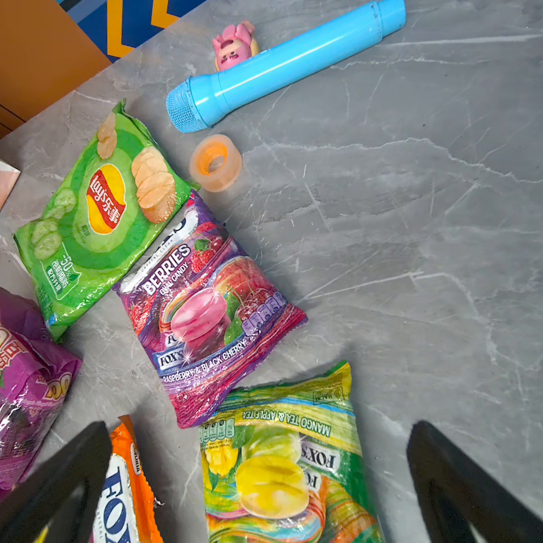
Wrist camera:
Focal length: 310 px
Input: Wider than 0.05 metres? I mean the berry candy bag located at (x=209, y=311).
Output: yes
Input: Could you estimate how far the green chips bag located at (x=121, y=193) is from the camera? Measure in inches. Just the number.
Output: 13.4
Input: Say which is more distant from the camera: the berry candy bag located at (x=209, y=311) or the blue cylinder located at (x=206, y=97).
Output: blue cylinder
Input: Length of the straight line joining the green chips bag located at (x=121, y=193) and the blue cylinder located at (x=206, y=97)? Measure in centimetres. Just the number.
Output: 13.4
